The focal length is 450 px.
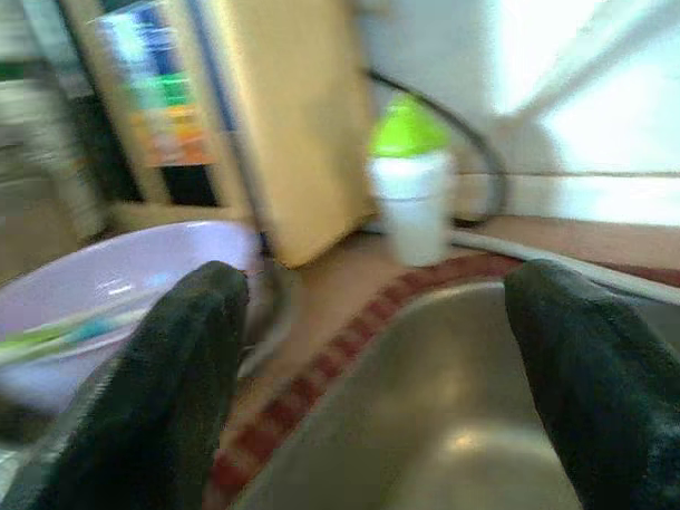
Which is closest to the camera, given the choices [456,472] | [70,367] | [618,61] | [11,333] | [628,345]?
[628,345]

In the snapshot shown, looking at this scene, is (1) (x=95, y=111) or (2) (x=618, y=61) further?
(1) (x=95, y=111)

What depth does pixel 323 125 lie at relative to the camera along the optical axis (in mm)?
312

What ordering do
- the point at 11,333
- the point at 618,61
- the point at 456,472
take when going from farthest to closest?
the point at 456,472 > the point at 618,61 > the point at 11,333

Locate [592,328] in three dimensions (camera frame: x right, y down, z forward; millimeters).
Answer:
(40, 11, 69)

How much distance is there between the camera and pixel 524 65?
1.025ft

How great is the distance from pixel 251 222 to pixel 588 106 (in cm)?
24.4

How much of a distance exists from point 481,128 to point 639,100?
0.10 metres

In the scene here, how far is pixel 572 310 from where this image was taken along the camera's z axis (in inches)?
2.92

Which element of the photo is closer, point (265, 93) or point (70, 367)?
point (70, 367)

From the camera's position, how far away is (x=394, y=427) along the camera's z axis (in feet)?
0.95

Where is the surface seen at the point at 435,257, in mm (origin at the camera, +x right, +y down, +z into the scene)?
(67, 1, 315)

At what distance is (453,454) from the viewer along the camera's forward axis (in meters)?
0.33

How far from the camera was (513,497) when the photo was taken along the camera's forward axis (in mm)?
312

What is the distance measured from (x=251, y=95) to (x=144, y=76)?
0.282 feet

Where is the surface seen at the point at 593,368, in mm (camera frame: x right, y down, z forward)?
(38, 17, 67)

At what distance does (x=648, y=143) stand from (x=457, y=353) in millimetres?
190

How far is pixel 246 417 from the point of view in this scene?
0.22 meters

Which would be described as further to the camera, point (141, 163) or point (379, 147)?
point (141, 163)

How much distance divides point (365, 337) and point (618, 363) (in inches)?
8.33

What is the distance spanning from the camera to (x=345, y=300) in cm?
30.0

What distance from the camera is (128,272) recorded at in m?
0.28

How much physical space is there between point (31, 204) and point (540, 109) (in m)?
0.37
